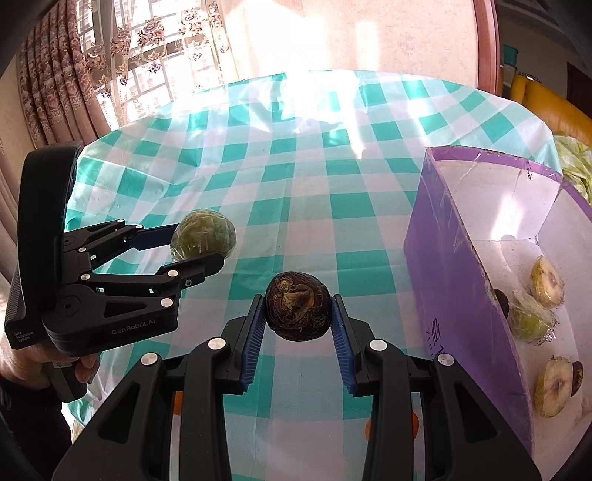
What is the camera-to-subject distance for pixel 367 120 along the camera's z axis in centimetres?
43.5

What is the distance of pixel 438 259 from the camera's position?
130 mm

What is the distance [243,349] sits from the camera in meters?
0.075

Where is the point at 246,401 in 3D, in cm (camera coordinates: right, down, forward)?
(-4.1, 12.7, 15.2)

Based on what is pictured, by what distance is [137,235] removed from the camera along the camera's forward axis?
0.160 m

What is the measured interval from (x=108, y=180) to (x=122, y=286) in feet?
1.261

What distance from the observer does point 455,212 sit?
0.100 m

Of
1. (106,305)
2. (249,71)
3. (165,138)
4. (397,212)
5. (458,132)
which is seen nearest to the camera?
(106,305)

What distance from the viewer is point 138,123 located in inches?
16.33

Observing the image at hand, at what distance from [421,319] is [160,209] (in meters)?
0.444

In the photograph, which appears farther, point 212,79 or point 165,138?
point 212,79

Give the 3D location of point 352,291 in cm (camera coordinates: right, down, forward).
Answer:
(5.2, 4.4, 21.1)

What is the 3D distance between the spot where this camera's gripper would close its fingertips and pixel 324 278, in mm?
101

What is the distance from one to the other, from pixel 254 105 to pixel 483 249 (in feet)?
1.786

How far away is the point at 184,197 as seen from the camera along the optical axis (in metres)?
0.387

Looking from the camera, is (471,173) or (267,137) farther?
(267,137)

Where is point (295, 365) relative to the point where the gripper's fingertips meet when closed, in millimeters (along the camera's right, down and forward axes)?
(-3, 63, 41)

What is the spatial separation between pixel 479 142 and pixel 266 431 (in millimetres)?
486

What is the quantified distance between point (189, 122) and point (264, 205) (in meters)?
0.383

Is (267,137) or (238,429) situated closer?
(238,429)

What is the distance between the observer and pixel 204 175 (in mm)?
436

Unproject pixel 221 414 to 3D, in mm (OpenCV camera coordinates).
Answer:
(-22, 50, 51)

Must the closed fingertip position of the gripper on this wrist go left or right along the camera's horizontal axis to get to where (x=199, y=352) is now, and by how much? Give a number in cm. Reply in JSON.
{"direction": "left", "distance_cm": 3.6}

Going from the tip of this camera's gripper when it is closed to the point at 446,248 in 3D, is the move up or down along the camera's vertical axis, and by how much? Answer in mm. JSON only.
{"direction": "up", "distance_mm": 35}

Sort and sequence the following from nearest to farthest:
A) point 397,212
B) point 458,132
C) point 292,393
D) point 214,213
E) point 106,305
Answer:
point 106,305
point 292,393
point 214,213
point 397,212
point 458,132

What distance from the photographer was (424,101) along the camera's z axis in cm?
38.7

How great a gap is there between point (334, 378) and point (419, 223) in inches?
5.84
